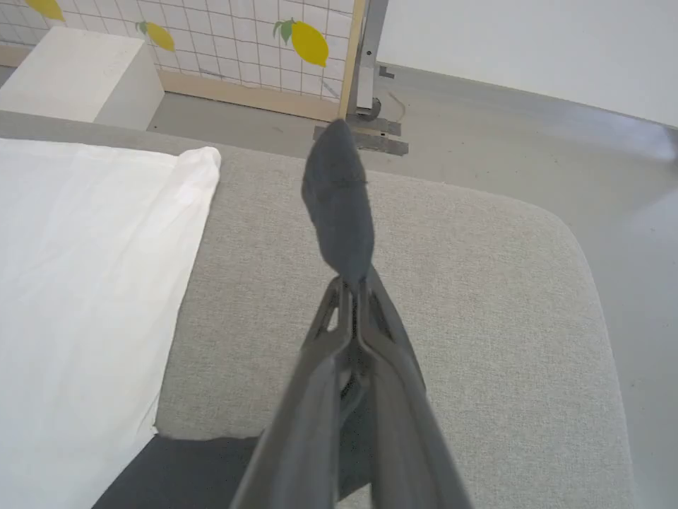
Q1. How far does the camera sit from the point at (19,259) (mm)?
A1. 292 mm

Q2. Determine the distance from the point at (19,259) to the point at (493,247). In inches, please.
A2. 17.8 in

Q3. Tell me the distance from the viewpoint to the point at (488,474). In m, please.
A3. 0.272 m

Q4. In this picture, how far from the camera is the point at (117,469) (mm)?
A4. 236 mm

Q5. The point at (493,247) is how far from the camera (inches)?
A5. 14.8 in

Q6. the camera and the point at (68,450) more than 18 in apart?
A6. no

